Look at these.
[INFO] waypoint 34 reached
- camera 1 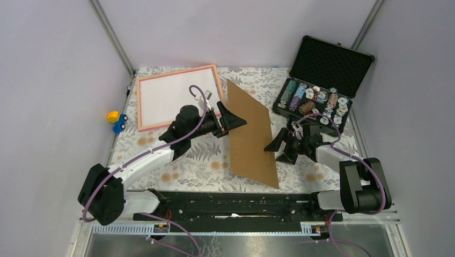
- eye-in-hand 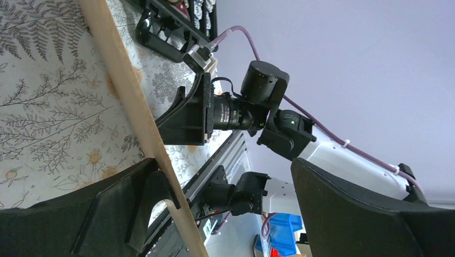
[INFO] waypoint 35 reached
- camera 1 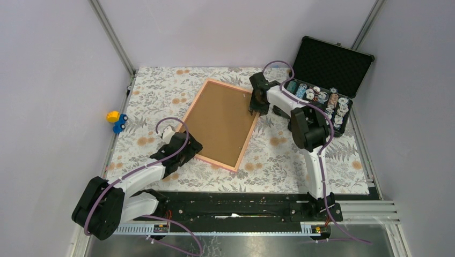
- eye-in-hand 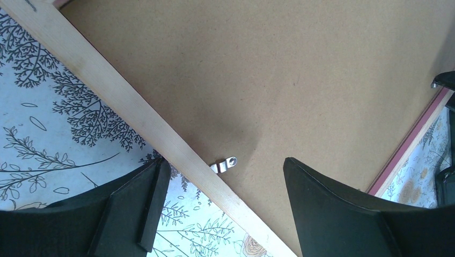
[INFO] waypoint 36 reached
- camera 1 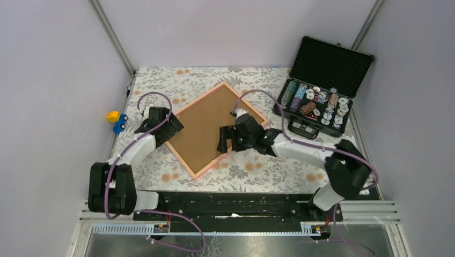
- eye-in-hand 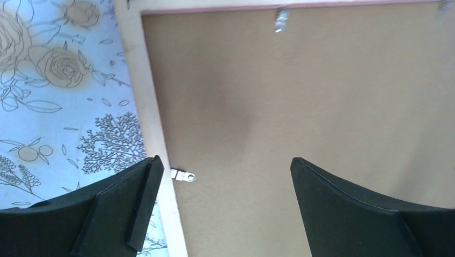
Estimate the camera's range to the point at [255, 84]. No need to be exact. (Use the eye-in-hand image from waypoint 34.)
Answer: 14 inches
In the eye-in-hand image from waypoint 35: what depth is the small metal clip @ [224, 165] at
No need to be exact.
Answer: 7 inches
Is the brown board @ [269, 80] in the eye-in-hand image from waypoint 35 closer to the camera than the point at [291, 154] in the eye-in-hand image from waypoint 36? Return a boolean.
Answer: True
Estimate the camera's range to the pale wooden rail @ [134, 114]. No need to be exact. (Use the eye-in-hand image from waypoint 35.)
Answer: 5 inches
